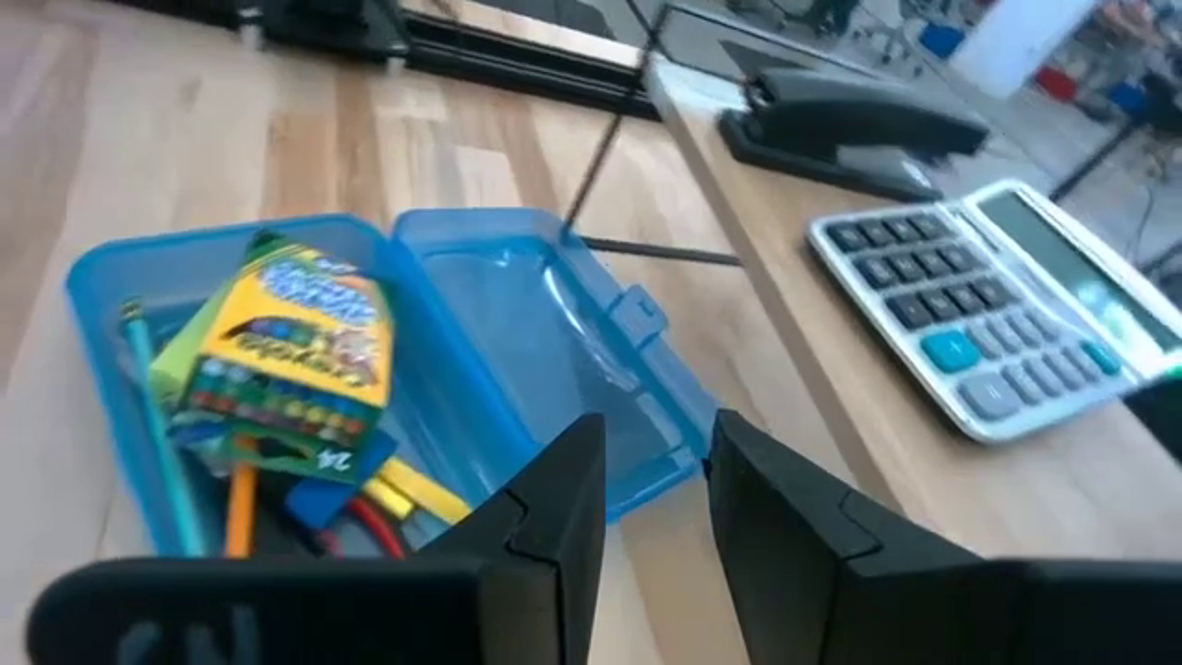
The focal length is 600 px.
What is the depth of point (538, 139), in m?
0.545
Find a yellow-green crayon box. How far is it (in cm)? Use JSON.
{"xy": [289, 375], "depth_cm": 23.2}
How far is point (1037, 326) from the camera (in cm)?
26.0
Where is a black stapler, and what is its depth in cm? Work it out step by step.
Pixel: (822, 113)
Opposite edges: (839, 185), (864, 78)
Apparent span = √((864 − 839)² + (185 − 78)²) = 110 px
Real span ≈ 5.6 cm
Depth = focal length × real span / apparent span = 600 × 5.6 / 110 = 30.5 cm
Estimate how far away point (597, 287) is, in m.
0.427
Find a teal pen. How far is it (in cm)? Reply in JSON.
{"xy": [178, 488], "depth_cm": 23.1}
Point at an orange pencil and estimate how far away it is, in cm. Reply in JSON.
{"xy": [241, 518], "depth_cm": 22.7}
